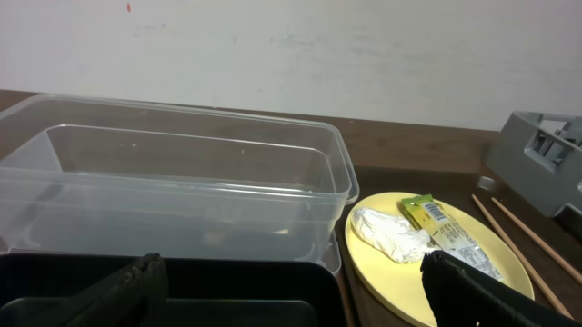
### How far does the TCP still need to travel forward to reach the level of the pale yellow plate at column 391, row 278?
The pale yellow plate is 13.9 cm ahead.

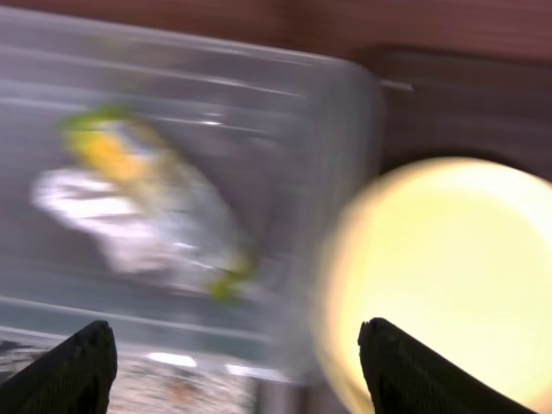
### How far does the TCP still need to travel forward to reach the level of the pale yellow plate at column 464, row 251?
The pale yellow plate is 13.8 cm ahead.

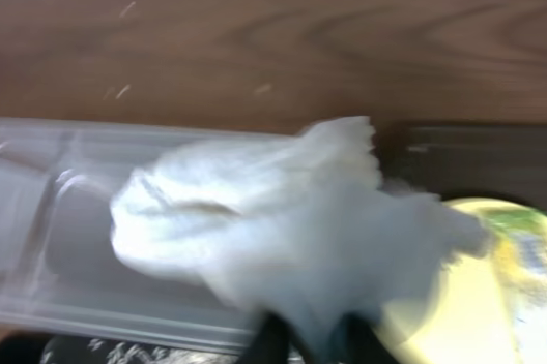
### How far does the TCP still need to travel forward to reach the level of the pale yellow plate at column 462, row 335?
The pale yellow plate is 11.2 cm ahead.

